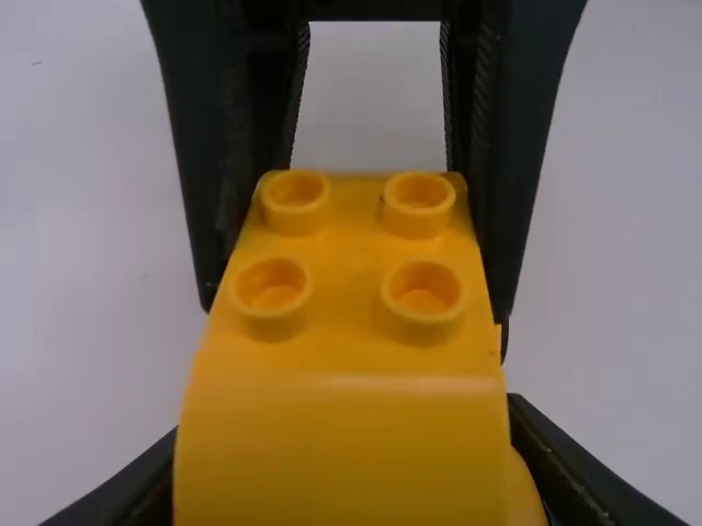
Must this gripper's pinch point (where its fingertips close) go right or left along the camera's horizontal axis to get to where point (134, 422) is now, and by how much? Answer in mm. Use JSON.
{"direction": "left", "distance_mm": 56}

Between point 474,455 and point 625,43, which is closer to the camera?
point 474,455

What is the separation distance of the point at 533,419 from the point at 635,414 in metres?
0.050

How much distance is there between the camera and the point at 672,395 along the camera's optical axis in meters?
0.107

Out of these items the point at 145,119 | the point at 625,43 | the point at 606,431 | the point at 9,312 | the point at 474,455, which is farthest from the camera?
the point at 625,43

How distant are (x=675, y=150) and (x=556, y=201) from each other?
6.0 cm

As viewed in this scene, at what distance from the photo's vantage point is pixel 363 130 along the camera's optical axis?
17.3 centimetres

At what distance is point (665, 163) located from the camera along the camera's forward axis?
6.29 inches

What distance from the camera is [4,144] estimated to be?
6.70 inches

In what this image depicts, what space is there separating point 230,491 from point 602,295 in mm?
117

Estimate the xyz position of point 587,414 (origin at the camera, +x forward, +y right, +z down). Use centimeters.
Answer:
(10.5, 5.6, 3.6)

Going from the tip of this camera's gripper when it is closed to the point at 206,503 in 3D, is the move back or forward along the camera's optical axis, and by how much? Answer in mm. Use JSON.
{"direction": "back", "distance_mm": 47}

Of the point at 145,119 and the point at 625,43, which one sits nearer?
the point at 145,119

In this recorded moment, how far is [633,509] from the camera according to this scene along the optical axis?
52 millimetres

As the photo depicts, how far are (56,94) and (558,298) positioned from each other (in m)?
0.224

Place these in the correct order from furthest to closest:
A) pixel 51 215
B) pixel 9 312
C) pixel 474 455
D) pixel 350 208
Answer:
pixel 51 215, pixel 9 312, pixel 350 208, pixel 474 455

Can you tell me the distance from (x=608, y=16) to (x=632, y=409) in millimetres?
224

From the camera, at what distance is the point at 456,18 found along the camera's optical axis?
9.2 centimetres

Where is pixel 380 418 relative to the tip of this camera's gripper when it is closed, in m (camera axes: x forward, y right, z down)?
(-0.050, 0.002, -0.019)

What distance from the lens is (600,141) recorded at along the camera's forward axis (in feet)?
0.551

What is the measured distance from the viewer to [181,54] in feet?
0.173

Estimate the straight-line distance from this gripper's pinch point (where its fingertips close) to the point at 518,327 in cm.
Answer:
5.3

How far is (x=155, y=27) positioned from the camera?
5.3 cm

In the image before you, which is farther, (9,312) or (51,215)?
(51,215)

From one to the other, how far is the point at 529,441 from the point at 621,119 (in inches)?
6.34

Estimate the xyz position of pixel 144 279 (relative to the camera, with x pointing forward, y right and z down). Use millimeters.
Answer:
(130, -66, 4)

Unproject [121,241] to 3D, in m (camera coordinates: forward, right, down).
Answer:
(0.139, -0.078, -0.008)
